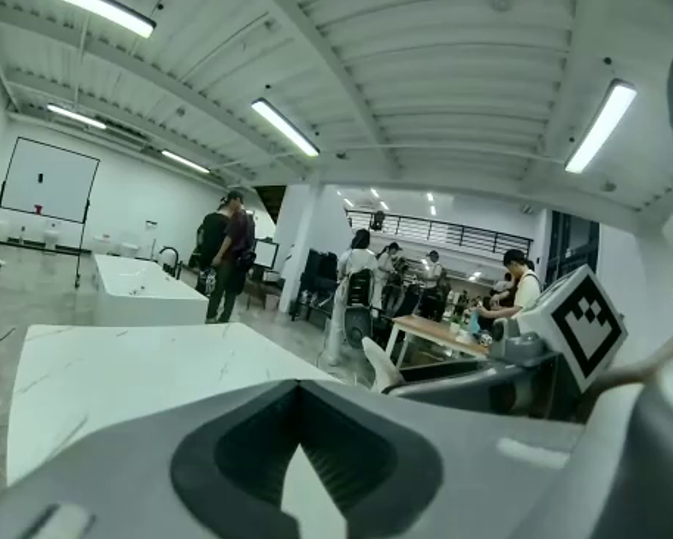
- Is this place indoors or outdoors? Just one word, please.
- Indoors
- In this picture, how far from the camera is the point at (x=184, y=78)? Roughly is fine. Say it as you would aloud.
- one hundred eighty-two centimetres
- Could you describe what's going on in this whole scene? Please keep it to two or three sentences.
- A wide-angle view from a gripper looks across a big, bright room with a ribbed white ceiling and long strip lights. Two people stand together on the left near white marble-patterned surfaces, while several others are gathered around the middle and right, one of them at a wooden-topped table. Dark gripper jaws and a black-and-white square marker fill the foreground.
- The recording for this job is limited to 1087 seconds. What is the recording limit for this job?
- 1087 seconds
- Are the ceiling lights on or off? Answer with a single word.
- On
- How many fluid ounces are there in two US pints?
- 32 fluid ounces
